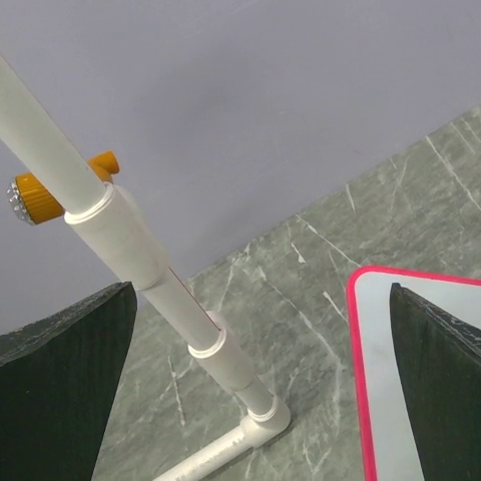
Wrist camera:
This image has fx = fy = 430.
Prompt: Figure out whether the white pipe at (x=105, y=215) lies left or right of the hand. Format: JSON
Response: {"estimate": "left"}

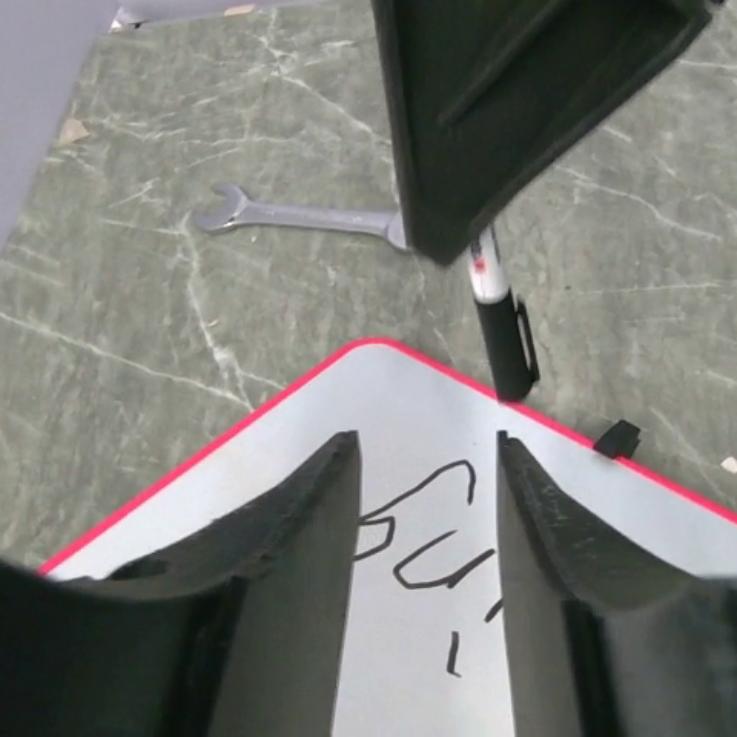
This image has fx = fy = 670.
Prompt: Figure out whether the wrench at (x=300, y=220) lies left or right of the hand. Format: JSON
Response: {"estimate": "left"}

